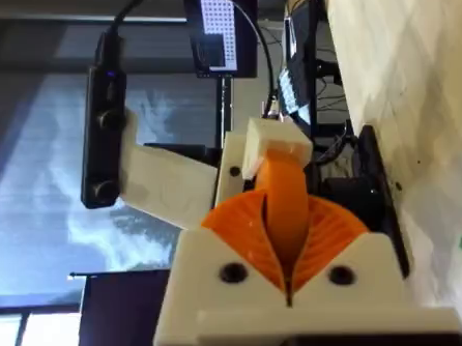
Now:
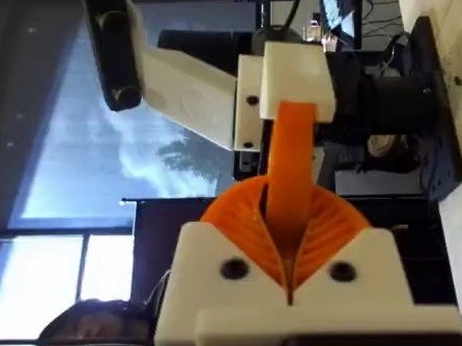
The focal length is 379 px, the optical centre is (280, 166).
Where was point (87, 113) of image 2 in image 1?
[36, 180]
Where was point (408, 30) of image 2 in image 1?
[356, 135]
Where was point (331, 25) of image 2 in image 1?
[289, 110]
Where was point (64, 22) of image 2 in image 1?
[20, 89]
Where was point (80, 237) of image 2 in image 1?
[18, 317]
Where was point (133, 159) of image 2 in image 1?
[81, 225]
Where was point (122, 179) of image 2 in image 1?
[70, 252]
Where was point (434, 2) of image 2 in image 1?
[376, 115]
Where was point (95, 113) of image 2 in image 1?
[45, 179]
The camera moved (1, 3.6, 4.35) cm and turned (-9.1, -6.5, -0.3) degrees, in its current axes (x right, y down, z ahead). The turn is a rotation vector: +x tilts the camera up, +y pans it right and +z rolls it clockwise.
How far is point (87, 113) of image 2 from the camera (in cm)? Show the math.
Same point in image 1: (36, 180)
Lens distortion: small
With the camera's turn undone = (36, 180) rotated by (9.1, 6.5, 0.3) degrees = (92, 119)
Disparity in y = 119 - 113 = 6 px, too small to triangulate
Depth ~ 221.5 cm
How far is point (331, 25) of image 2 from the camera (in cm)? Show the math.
Same point in image 1: (289, 110)
Lens distortion: small
With the camera's turn undone = (289, 110) rotated by (9.1, 6.5, 0.3) degrees = (334, 46)
Disparity in y = 46 - 25 = 21 px
Pixels from centre = 46 - 166 = -120 px
Depth = (focal length * move down - pixels from centre * move ahead) / disparity = (379 * 3.6 - (-120) * 4.35) / 21 = (1364.4 - (-522)) / 21 = 1886.4 / 21 = 89.8 cm
